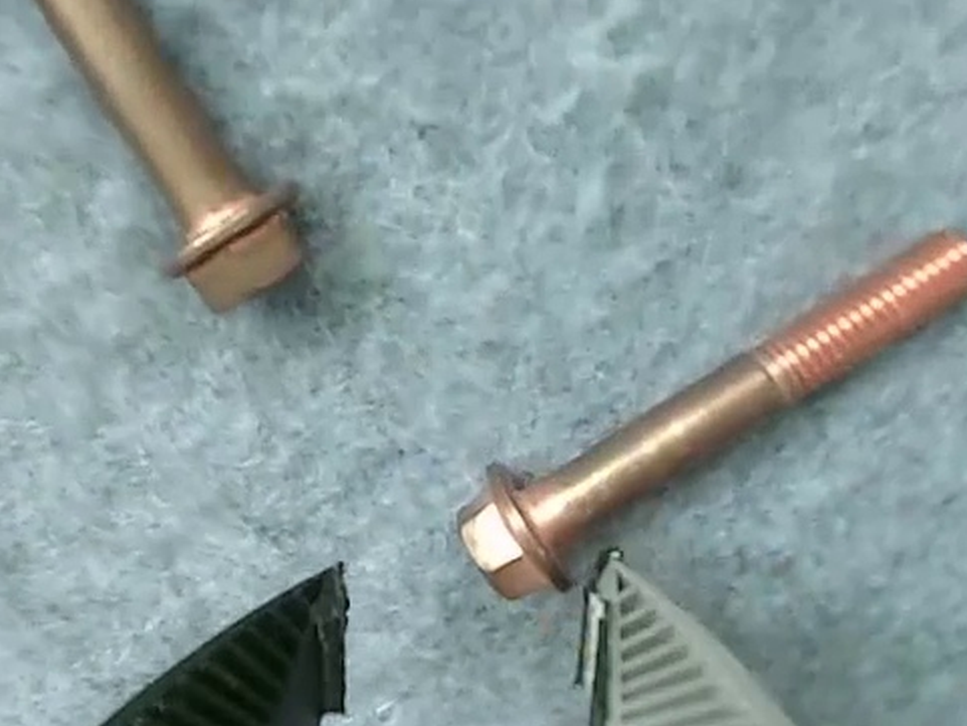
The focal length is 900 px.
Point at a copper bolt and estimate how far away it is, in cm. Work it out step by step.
Location: (700, 419)
Edge pixels: (477, 563), (930, 235)
Apparent size = sqrt((930 - 477)^2 + (563 - 235)^2) = 559 px
Actual size ≈ 7.2 cm
Depth = focal length * actual size / apparent size = 900 * 7.2 / 559 = 11.6 cm
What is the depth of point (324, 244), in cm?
12.0
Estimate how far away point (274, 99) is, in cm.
11.4
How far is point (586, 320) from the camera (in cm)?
12.4
